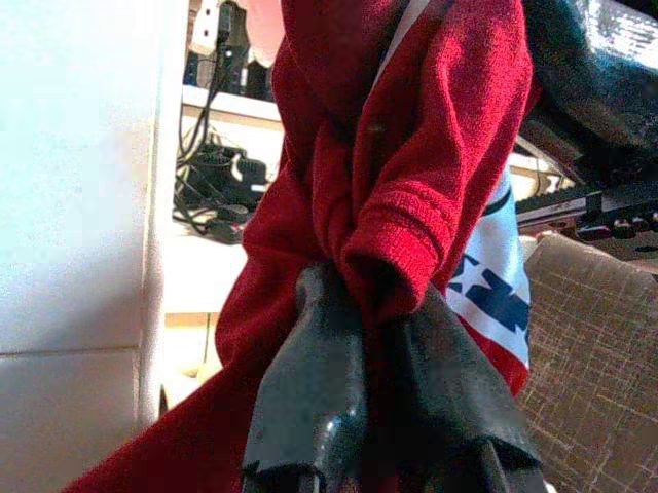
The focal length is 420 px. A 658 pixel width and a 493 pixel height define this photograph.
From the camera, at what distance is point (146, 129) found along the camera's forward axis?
0.202 meters

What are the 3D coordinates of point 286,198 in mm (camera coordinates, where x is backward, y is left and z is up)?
(-114, 13, 13)

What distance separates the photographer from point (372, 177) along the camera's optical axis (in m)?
0.084

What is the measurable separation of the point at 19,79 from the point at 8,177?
1.65 inches

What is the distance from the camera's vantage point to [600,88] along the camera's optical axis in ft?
0.299

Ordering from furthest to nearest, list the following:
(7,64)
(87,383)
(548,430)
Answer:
(548,430)
(87,383)
(7,64)

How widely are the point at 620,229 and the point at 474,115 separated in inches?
3.11

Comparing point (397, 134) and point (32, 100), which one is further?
point (32, 100)

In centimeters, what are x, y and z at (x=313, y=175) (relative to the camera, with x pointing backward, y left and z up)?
(-10.1, 0.5, 1.7)

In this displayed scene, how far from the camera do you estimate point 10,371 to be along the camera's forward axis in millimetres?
212

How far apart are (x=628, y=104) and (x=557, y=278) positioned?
0.554 m

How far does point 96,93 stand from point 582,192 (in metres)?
0.200

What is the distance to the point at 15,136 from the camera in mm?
178

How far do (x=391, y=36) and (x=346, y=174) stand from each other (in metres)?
0.032

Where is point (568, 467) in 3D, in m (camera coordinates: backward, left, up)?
(-0.514, -0.291, -0.273)

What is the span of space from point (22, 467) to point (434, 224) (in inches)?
11.25

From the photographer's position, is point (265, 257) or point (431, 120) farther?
point (265, 257)

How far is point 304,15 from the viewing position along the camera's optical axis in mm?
94

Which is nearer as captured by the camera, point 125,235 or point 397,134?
point 397,134

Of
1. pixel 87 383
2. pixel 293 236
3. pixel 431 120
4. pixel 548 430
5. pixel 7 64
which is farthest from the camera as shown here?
pixel 548 430

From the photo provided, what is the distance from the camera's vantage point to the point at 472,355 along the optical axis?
62 millimetres

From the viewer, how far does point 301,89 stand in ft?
0.350

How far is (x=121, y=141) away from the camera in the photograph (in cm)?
19.8
